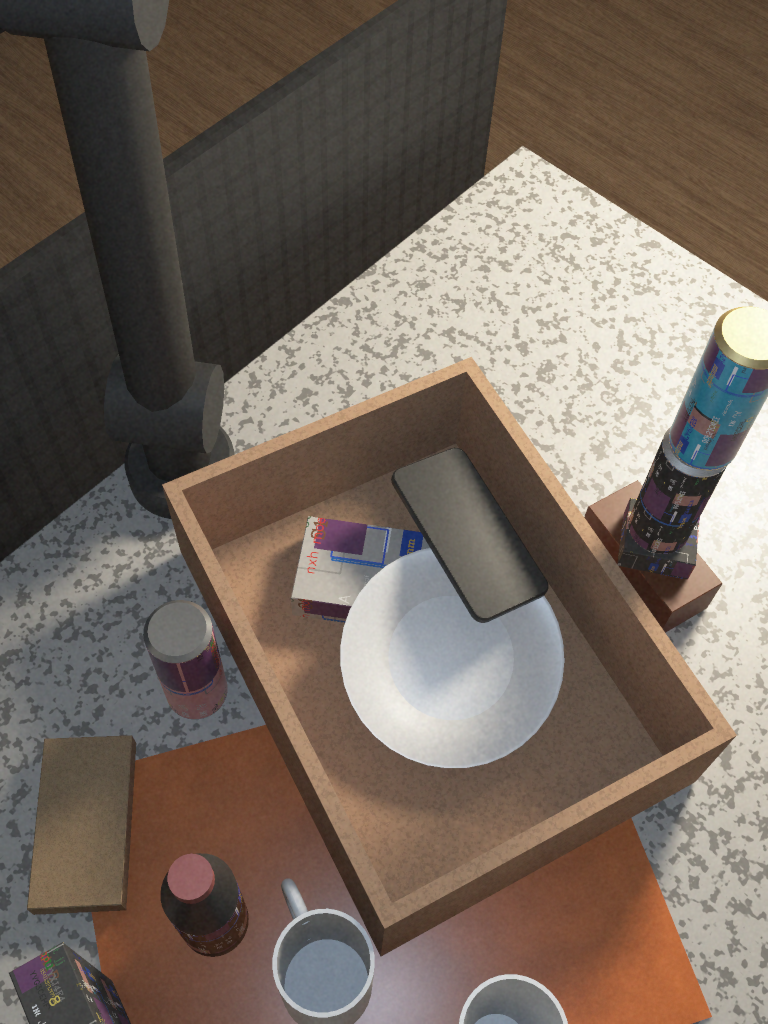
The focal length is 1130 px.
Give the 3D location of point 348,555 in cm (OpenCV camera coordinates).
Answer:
(-3.2, 3.9, 101.3)

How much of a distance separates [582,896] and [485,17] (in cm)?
89.3

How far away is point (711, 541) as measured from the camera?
3.534 feet

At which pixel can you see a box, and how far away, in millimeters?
(83, 825), 904 millimeters

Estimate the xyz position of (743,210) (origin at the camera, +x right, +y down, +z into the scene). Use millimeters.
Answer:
(744, -624, 2346)

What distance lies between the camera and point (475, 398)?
1025mm

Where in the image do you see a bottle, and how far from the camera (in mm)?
[205,904], 770 mm

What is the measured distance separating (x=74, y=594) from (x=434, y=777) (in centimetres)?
36.5

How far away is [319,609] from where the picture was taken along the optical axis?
1002 millimetres

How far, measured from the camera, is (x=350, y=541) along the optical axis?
1020 millimetres

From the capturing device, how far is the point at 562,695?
38.99 inches

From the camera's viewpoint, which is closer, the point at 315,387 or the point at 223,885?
the point at 223,885

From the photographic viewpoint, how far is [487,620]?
0.941m

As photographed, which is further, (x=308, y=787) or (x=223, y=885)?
(x=308, y=787)

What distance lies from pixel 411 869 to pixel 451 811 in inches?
2.28

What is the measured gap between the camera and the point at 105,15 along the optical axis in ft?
2.105

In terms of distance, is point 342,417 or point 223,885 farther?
point 342,417

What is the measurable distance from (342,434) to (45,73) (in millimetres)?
1887

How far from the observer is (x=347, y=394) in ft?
3.781
